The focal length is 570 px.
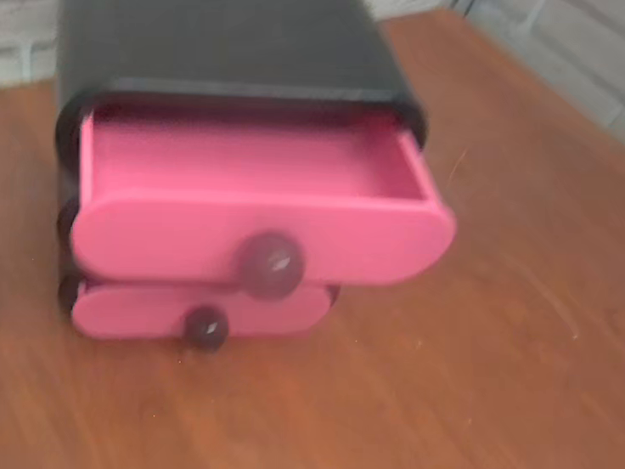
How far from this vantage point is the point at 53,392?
33.8cm

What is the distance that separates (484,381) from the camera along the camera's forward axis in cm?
46.8

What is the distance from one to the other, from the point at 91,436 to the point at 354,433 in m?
0.178

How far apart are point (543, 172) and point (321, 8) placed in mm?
377

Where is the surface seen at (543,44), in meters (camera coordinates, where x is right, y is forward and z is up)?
(0.256, 0.855, 0.203)

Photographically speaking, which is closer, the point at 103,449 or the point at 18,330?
the point at 103,449

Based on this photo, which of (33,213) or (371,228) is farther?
(33,213)

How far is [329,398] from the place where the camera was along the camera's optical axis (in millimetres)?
411

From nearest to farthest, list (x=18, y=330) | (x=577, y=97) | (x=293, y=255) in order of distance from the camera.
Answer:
(x=293, y=255) < (x=18, y=330) < (x=577, y=97)

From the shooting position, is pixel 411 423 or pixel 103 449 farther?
pixel 411 423

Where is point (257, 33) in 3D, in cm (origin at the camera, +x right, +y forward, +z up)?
(-3.3, 32.7, 9.7)

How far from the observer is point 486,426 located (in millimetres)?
440

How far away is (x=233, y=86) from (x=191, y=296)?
0.133 meters

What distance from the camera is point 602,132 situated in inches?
29.31

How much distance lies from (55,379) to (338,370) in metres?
0.203

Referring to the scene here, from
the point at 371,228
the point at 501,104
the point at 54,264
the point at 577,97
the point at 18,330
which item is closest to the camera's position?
the point at 371,228

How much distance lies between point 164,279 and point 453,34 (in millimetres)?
622

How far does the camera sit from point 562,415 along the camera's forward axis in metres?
0.470

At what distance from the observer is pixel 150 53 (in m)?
0.289

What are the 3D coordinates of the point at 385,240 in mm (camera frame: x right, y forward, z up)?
(30, 289, -5)

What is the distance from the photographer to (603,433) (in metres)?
0.470

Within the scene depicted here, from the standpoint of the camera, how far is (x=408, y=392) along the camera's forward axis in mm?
437

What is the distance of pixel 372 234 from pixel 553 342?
11.35 inches
